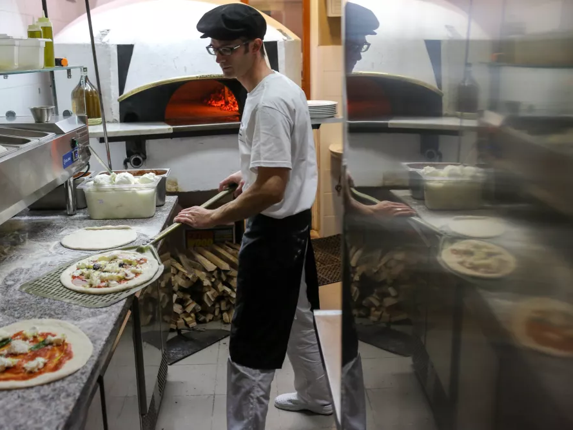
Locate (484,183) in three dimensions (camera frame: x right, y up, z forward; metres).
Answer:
(0.11, 0.02, 0.30)

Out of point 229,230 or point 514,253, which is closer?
point 514,253

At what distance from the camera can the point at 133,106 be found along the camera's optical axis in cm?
345

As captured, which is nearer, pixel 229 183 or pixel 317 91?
pixel 229 183

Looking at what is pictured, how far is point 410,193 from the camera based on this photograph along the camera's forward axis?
0.46 m

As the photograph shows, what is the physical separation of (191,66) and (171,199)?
1.08 m

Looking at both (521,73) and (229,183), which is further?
(229,183)

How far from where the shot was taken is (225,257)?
141 inches

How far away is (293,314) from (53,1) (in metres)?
2.94

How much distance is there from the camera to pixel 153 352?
231 centimetres

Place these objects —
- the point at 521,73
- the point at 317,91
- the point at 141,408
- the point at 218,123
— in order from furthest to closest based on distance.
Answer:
the point at 317,91 > the point at 218,123 > the point at 141,408 > the point at 521,73

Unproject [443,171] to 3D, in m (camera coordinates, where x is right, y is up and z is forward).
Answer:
(0.11, 0.03, 0.37)

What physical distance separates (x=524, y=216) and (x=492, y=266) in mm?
44

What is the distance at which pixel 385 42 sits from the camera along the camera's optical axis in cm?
54

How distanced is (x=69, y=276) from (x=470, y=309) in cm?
168

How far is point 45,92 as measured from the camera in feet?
11.3

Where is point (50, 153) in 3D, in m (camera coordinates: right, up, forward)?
(-0.94, 0.24, 2.14)

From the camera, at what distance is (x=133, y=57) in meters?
3.40

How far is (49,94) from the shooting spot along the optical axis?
3495 mm

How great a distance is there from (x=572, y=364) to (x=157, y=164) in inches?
130

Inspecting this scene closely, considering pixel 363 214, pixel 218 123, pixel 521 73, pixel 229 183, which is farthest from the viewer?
pixel 218 123

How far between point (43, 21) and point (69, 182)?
80cm

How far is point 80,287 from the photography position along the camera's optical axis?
171 centimetres
